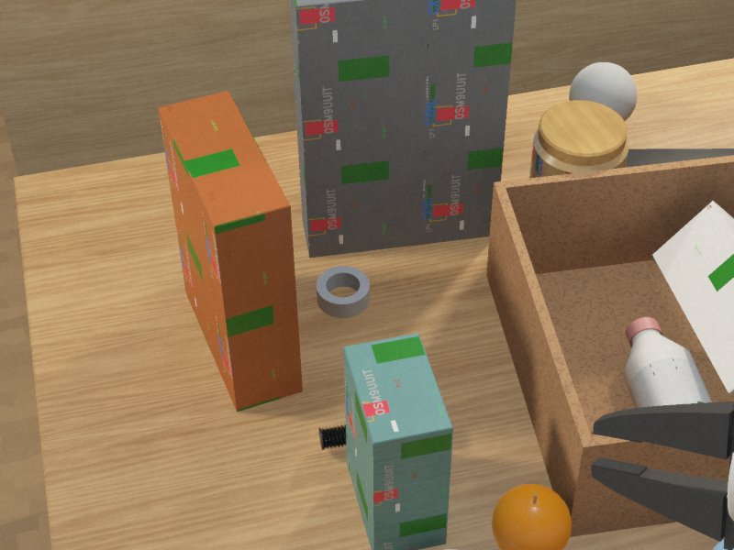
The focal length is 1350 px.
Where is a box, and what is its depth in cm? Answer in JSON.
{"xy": [234, 247], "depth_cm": 104.4}
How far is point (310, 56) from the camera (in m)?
1.14
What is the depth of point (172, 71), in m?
1.56
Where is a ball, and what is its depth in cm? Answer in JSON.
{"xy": [606, 87], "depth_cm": 139.6}
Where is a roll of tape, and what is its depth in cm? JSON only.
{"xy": [343, 303], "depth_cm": 124.6}
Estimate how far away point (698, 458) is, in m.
1.04
